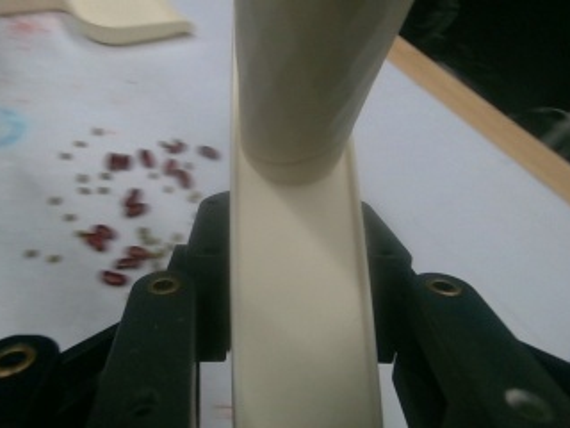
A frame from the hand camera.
[request] Report the depth value at point [503, 74]. Reply in plain English.
[reply] Maybe 1.603 m.
[request] Say the depth of point [161, 195]. Reply in plain English.
[reply] I'd say 0.256 m.
[request] Depth to point [6, 182], please. Reply in plain English.
[reply] Roughly 0.231 m from the viewpoint.
[request] If I'm looking through this camera, how far away is point [503, 295]? Reply in plain English.
[reply] 0.285 m.
[request] How far is point [161, 195] away from point [503, 74]? Reply in plain English.
[reply] It comes to 1.729 m.
